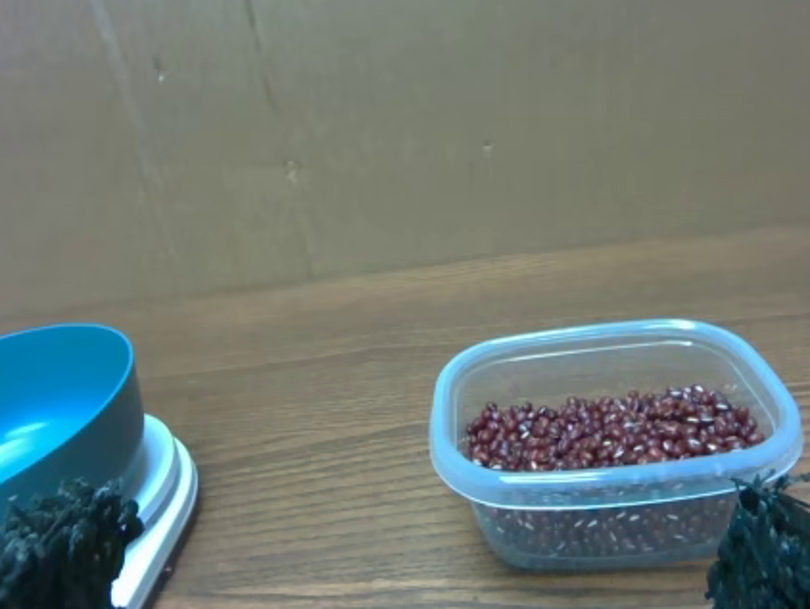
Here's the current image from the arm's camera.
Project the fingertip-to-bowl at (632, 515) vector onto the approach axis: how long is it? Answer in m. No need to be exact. Something like 0.12 metres.
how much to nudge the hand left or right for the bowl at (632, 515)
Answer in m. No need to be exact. 0.08 metres right or so.
